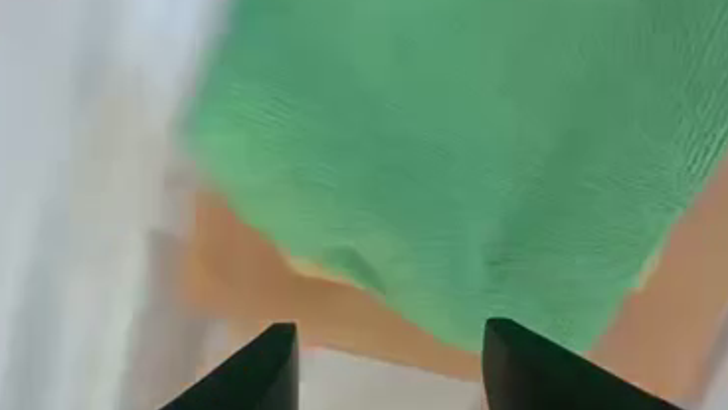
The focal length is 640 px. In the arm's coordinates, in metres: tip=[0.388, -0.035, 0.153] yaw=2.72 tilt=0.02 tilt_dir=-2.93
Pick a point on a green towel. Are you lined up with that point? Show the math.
Green towel: at (509, 36)
Going straight down, the gripper lands at: (363, 229)
Error right in the image ≈ 0.040 m
Error up in the image ≈ 0.048 m
Image right, in the arm's axes = (cos(yaw), sin(yaw)) = (cos(2.72), sin(2.72)) = (-0.912, 0.409)
Image up, in the arm's axes = (-sin(yaw), cos(yaw)) = (-0.409, -0.912)
Move = error right × image right + error up × image up = 0.040 × (-0.912, 0.409) + 0.048 × (-0.409, -0.912) = (-0.056, -0.027) m
Goal = tip + move = (0.388, -0.035) + (-0.056, -0.027) = (0.332, -0.062) m
Distance to move = √((-0.056)² + (-0.027)²) = 0.062 m
Lined up (within 0.02 m)? 0.062 ≥ 0.02, so no
